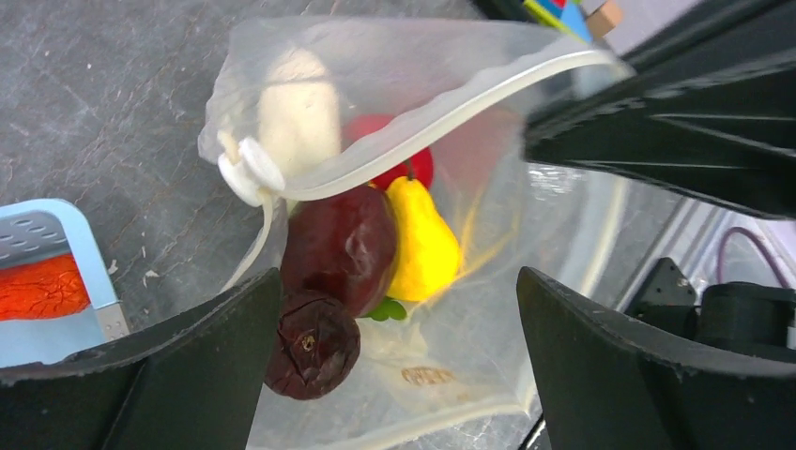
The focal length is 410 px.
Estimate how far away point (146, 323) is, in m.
0.287
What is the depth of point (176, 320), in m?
0.095
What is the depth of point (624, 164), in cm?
12.6
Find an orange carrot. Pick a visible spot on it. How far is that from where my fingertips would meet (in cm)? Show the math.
Where the fingertips would meet: pixel (399, 276), depth ≈ 14.9 cm
Orange carrot: pixel (42, 290), depth ≈ 24.2 cm
Forward = object depth − fingertip depth = 24.2 − 14.9 = 9.3 cm
Right of the fingertips ≈ -21.6 cm
Down from the fingertips ≈ 2.0 cm
Distance = √(forward² + right² + down²) = √(9.3² + (-21.6)² + 2.0²) = 23.6 cm
